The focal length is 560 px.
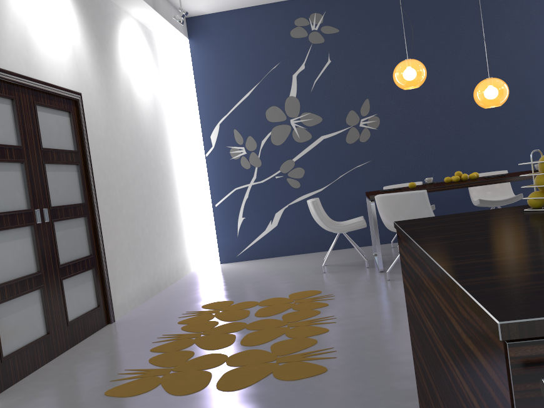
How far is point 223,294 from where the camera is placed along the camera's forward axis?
18.3 feet

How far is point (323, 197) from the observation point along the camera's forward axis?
25.2 ft

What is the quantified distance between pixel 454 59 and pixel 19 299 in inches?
238

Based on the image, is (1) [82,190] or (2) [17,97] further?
(1) [82,190]

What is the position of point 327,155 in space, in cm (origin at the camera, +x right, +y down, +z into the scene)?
(76, -67, 764)

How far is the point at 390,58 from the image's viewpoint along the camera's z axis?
7458 mm

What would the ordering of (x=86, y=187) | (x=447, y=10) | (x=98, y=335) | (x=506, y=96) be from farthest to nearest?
(x=447, y=10), (x=506, y=96), (x=86, y=187), (x=98, y=335)

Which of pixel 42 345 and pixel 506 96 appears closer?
pixel 42 345

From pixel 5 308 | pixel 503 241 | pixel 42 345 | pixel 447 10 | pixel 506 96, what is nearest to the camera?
pixel 503 241

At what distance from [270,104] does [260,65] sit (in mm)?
552

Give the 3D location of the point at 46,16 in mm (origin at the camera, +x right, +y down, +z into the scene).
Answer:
(-1821, -1516, 4522)

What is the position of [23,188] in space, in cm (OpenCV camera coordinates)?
(-175, -11, 396)

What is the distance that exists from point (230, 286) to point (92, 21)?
3.00 metres

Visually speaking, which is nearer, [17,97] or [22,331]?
[22,331]

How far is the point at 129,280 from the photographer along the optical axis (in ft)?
18.0

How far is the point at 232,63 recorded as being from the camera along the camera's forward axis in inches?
305

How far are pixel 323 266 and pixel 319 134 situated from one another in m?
2.31

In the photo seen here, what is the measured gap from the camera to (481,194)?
6.94m

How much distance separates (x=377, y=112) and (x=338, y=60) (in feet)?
2.89

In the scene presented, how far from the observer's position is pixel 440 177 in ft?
24.5

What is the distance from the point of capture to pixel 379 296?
4.54 m

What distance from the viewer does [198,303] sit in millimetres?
5328

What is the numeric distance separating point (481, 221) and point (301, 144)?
6213mm
